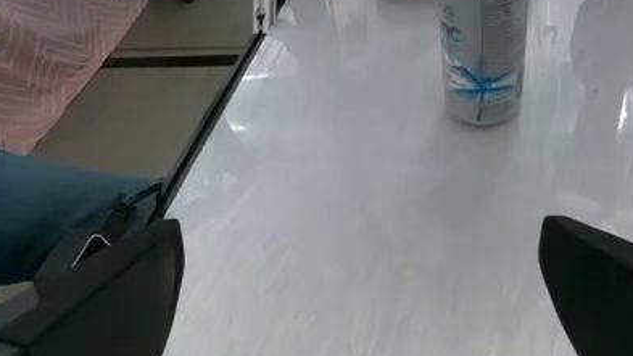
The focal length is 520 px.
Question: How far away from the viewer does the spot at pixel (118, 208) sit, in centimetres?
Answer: 38.0 cm

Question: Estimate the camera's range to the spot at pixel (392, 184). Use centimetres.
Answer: 38.3 cm

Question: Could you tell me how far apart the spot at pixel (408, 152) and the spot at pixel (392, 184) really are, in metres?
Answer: 0.033 m

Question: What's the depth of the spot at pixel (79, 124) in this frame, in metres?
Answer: 1.944 m

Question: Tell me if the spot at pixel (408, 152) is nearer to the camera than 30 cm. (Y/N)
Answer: N

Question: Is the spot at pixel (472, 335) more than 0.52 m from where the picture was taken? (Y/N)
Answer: N

